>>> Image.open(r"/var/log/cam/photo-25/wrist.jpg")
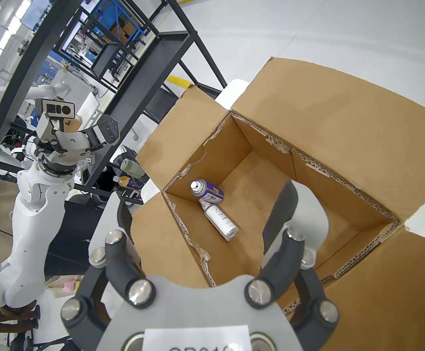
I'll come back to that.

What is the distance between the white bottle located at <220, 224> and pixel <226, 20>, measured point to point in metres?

About 2.518m

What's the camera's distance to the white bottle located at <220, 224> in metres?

About 0.379m

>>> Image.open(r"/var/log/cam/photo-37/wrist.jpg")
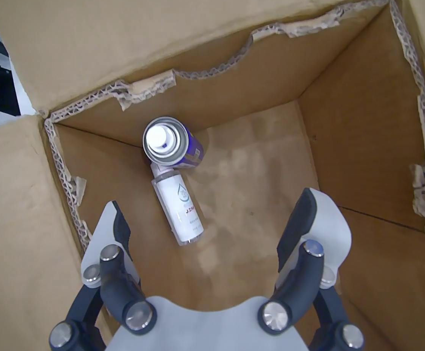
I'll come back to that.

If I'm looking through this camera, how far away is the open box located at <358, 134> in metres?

About 0.149m

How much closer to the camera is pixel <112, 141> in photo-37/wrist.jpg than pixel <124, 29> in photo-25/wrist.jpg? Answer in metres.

2.287m

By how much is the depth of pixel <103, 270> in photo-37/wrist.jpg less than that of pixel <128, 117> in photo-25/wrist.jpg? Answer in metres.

0.550m

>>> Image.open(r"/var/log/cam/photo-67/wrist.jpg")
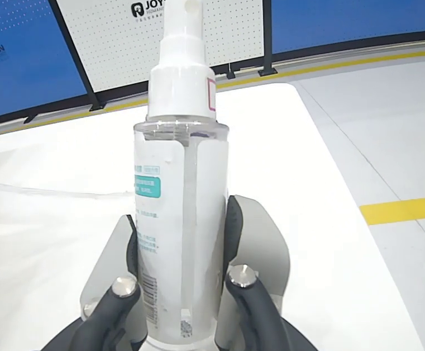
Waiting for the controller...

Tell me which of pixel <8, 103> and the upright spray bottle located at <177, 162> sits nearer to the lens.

The upright spray bottle located at <177, 162>

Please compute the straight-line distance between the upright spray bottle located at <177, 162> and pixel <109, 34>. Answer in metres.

About 2.416m

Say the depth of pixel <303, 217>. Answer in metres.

About 0.200m

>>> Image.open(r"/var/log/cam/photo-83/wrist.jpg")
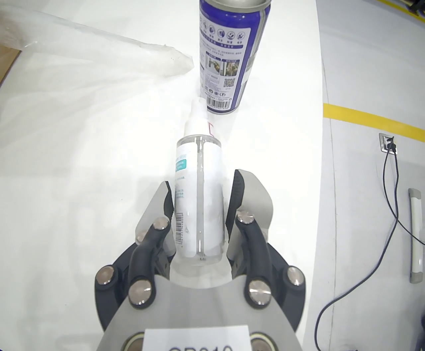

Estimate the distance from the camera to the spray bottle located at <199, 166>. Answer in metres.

About 0.103m

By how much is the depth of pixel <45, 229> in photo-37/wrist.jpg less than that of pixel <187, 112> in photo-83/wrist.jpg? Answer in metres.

0.056m

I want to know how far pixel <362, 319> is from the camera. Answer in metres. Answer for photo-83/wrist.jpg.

About 0.646m

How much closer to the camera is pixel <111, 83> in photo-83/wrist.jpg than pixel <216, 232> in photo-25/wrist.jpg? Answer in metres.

0.216m

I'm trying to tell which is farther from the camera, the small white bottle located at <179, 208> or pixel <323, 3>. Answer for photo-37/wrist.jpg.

The small white bottle located at <179, 208>

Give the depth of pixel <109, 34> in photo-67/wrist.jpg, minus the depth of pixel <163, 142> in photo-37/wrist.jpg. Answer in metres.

1.962m

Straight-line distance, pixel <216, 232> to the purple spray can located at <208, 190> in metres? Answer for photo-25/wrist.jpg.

About 0.104m

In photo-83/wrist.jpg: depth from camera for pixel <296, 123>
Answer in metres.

About 0.168m

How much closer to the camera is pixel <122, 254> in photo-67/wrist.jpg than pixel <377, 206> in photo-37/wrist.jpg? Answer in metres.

0.050m

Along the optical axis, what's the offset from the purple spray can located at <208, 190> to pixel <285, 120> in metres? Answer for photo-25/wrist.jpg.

About -0.128m

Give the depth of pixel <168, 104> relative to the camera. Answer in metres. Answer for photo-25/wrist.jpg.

About 1.514m

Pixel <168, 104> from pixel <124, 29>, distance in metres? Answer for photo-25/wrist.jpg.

About 2.232m

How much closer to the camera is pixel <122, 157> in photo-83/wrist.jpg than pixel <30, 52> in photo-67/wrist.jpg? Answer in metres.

1.950m

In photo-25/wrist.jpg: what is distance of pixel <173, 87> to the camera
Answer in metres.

About 1.805m

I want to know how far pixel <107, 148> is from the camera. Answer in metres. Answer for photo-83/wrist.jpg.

About 0.157m

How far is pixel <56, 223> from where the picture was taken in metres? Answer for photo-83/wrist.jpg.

About 0.140m

